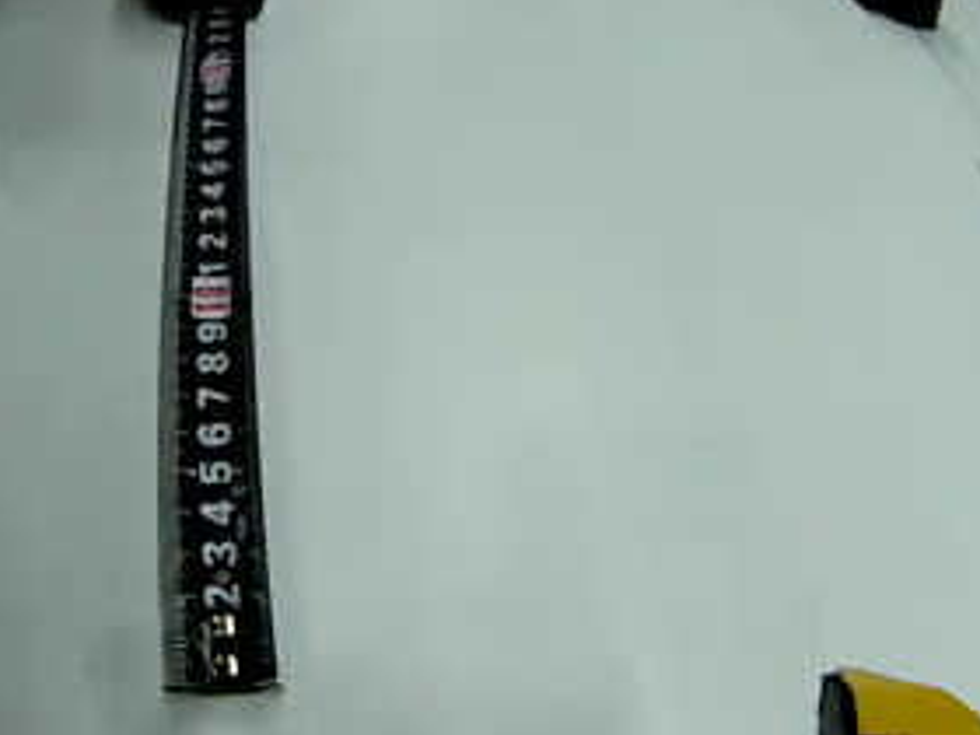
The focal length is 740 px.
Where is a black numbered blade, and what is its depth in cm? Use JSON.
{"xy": [215, 491], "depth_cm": 16.7}
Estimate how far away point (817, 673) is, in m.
0.165
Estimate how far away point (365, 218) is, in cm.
23.0
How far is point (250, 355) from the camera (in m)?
0.188
